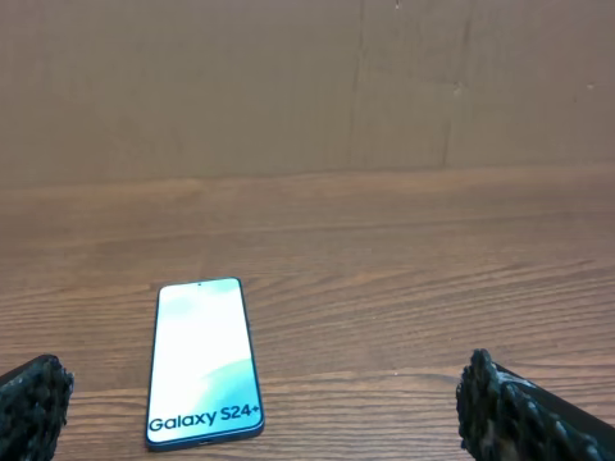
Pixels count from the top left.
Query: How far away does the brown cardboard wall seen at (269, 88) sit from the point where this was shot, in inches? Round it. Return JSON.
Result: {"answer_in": 22}
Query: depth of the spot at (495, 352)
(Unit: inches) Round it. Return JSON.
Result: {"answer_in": 13}
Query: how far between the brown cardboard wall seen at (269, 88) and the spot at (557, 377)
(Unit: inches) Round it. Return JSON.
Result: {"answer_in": 18}
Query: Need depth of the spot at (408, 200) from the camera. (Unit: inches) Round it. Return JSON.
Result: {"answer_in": 22}
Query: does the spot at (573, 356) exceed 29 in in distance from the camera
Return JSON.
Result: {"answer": false}
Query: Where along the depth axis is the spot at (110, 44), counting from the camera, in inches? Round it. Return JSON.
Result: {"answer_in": 20}
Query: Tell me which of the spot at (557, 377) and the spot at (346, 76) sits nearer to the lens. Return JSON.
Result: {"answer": "spot at (557, 377)"}
